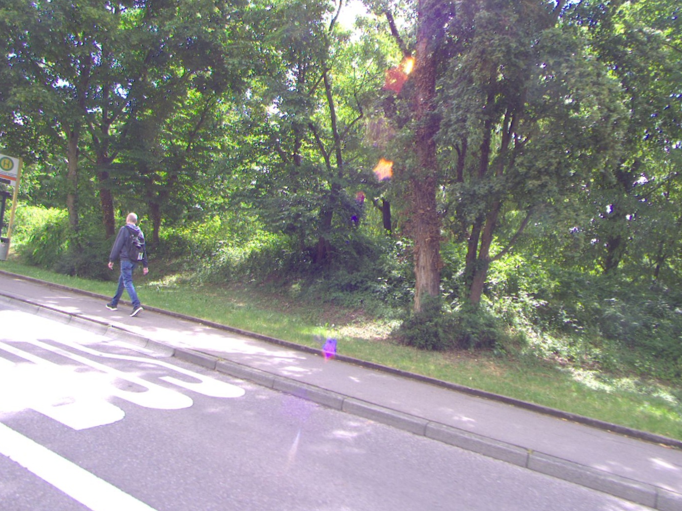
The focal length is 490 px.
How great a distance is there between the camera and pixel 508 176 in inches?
353

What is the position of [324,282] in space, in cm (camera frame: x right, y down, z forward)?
(-52, 83, 1530)

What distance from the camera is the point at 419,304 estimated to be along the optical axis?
34.7ft

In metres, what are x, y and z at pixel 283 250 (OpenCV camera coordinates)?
(-2.12, -0.19, 18.07)

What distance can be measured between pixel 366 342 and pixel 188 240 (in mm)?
13467

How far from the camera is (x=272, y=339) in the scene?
846 centimetres

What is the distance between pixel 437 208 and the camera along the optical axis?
35.1ft

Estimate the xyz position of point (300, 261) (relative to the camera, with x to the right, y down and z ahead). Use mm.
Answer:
(-1425, 208, 17182)

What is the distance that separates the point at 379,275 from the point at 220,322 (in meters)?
6.32

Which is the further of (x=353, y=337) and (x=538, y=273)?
(x=538, y=273)

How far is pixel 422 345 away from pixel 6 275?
1129cm

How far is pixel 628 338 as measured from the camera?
445 inches

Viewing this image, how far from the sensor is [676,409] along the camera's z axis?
24.3 ft

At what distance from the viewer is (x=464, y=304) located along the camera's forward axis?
11.1 meters

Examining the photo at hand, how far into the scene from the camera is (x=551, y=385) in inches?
308

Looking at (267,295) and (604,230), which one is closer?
(267,295)

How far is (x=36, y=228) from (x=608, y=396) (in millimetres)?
24519

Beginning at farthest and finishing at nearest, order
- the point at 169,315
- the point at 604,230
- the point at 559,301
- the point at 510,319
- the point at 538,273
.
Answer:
the point at 604,230 > the point at 538,273 > the point at 559,301 > the point at 510,319 > the point at 169,315

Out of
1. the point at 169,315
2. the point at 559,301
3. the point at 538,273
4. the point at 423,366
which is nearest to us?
the point at 423,366

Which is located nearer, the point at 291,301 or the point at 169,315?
the point at 169,315

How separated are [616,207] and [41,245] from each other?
861 inches

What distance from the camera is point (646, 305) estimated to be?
41.9 ft

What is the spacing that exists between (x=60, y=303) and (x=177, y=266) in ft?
28.8
